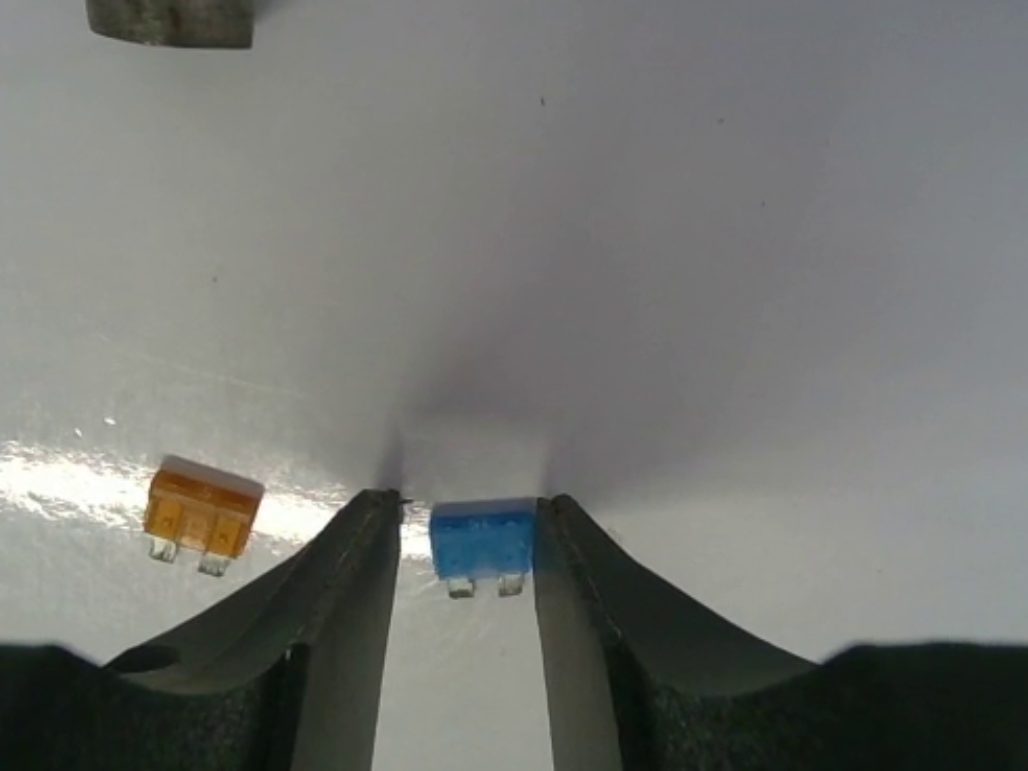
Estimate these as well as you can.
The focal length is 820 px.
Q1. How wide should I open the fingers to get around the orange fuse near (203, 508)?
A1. 0.019 metres.

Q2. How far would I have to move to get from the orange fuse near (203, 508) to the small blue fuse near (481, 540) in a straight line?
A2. 0.051 metres.

